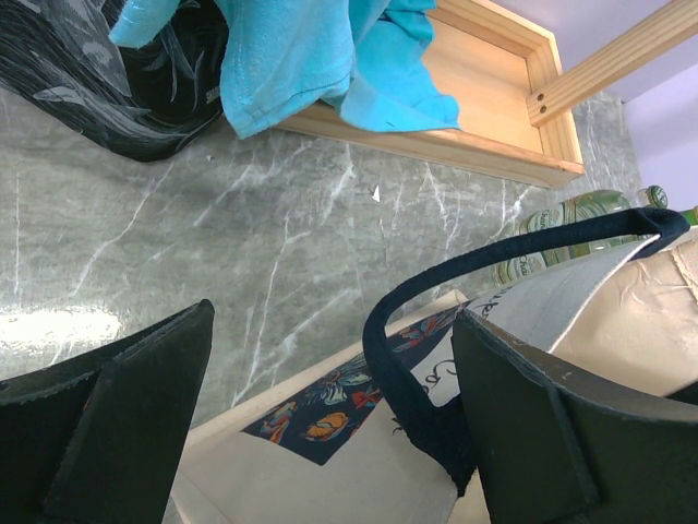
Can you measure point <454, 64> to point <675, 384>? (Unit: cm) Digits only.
46

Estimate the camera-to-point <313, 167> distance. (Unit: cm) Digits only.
44

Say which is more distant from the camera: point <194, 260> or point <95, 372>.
point <194, 260>

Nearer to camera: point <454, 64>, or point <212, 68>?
point <212, 68>

